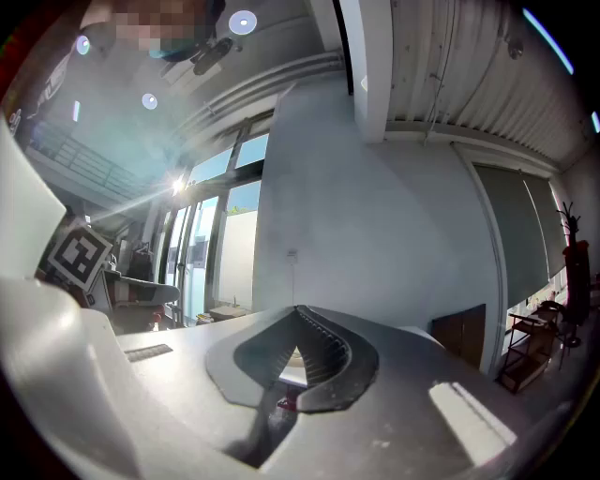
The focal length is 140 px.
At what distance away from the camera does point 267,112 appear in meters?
2.554

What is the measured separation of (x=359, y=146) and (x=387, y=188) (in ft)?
1.907

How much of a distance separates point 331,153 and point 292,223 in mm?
871

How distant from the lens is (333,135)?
4.623 ft

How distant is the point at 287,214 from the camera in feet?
4.252

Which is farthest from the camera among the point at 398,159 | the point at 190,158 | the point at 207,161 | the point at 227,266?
the point at 190,158

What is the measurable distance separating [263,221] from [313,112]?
1.756 m

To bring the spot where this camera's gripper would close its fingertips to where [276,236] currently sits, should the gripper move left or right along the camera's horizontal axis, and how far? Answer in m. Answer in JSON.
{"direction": "left", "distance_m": 0.208}

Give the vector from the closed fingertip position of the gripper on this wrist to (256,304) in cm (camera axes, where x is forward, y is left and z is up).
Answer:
(104.7, 37.6, -53.3)

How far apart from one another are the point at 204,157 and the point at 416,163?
13.293 ft

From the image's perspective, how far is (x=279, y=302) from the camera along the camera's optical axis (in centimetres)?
110.5

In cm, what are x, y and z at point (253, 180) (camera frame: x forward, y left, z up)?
(200.2, 70.1, 87.5)

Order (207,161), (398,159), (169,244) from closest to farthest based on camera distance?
(398,159) < (169,244) < (207,161)

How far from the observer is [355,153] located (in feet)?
4.154

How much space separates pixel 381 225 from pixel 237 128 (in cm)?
379.5

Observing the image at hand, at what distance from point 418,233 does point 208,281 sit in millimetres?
2452

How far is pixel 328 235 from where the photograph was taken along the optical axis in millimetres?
1137

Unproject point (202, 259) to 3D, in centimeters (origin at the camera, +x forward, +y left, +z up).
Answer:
(188.2, 146.3, -32.1)

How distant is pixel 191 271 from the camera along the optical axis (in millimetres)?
1906

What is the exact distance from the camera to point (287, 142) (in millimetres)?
1583

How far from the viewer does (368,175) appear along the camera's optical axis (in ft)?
3.828

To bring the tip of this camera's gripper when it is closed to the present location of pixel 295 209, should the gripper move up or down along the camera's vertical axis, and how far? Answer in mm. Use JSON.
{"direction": "up", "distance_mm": 316}

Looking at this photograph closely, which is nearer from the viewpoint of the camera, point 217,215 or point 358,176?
point 358,176

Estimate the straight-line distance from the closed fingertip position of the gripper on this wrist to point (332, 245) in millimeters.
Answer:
1036

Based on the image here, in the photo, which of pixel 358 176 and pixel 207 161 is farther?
pixel 207 161

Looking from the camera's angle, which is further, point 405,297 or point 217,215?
point 217,215

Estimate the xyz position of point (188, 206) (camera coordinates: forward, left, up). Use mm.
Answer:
(2364, 2211, 625)
